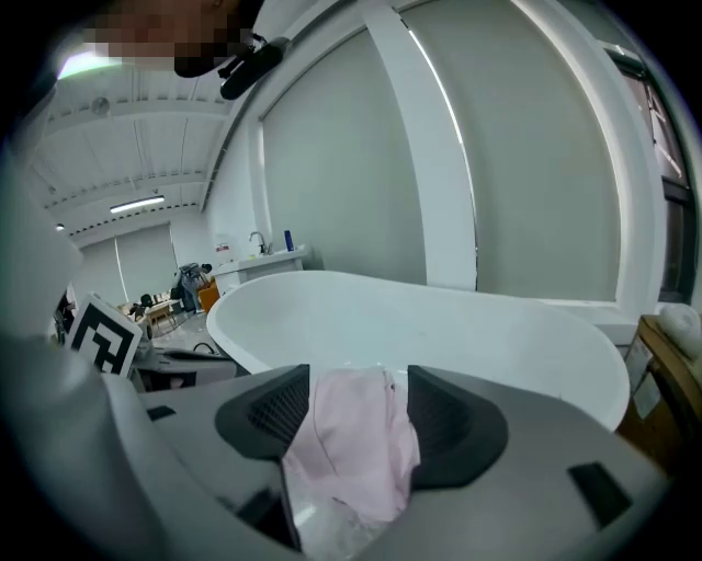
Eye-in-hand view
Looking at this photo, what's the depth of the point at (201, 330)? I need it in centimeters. 204 cm
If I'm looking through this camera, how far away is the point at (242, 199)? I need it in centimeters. 167 cm
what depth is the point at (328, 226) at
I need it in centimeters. 118 cm
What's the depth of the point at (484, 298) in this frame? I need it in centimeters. 54 cm
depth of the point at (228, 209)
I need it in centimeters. 211 cm
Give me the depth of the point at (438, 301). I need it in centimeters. 65 cm
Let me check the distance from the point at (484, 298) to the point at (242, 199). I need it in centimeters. 242 cm
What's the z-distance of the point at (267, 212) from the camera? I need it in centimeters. 164 cm
